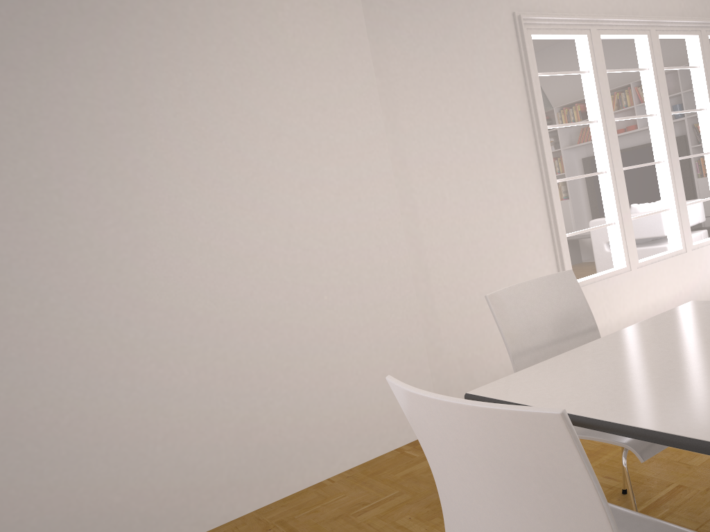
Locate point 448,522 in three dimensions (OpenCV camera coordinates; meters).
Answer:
(0.21, 0.60, 1.37)

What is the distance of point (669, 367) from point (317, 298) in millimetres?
1862

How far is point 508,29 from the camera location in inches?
170

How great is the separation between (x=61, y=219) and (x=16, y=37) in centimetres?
77

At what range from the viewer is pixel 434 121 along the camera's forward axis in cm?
392

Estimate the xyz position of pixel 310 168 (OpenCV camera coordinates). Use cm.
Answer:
(-23, -44, 323)

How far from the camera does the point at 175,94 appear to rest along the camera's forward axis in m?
2.88

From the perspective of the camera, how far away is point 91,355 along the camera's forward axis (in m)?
2.62

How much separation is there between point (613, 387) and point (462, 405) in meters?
0.72

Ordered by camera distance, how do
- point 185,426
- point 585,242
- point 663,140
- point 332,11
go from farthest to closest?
1. point 663,140
2. point 585,242
3. point 332,11
4. point 185,426

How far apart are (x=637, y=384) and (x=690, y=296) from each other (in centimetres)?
430

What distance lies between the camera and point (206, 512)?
284 cm

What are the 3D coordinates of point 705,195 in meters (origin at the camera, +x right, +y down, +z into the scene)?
(3.19, -0.52, 5.59)

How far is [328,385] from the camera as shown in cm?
321

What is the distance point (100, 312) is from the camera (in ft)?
8.70

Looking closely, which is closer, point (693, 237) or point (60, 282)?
point (60, 282)

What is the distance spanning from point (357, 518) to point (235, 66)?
2196 mm

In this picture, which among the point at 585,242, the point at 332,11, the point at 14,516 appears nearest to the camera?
the point at 14,516

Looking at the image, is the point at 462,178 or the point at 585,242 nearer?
the point at 462,178

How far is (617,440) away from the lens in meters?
1.85

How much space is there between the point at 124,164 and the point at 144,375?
94 centimetres

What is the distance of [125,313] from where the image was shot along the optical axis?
8.87ft

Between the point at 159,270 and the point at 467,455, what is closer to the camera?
the point at 467,455
